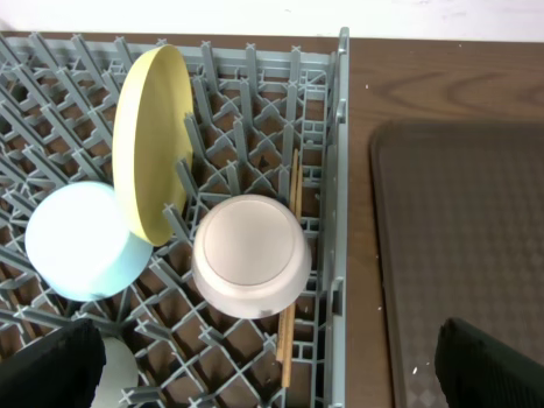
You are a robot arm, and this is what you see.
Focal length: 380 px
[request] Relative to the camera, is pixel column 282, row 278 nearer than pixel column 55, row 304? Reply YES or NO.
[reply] YES
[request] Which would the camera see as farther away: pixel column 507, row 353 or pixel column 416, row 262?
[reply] Pixel column 416, row 262
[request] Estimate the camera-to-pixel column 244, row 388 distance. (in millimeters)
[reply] Roughly 366 millimeters
